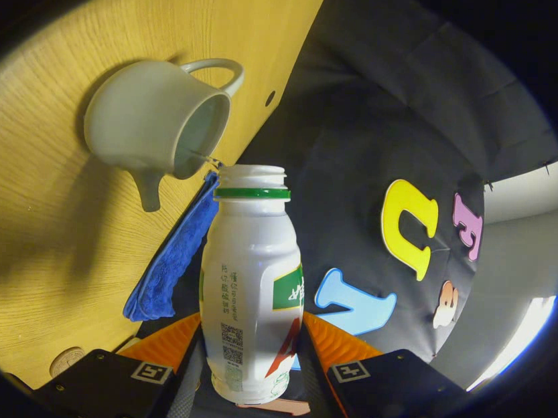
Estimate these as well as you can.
Query: Say which is nearer to the lens: the surface at (372, 295) or the surface at (250, 278).
Result: the surface at (250, 278)
Query: Tell me how much more distant the surface at (316, 159) is than the surface at (220, 376).
Result: 57.1 centimeters
Query: How far from the camera would you say the surface at (310, 86) is?
Result: 62.0 centimeters
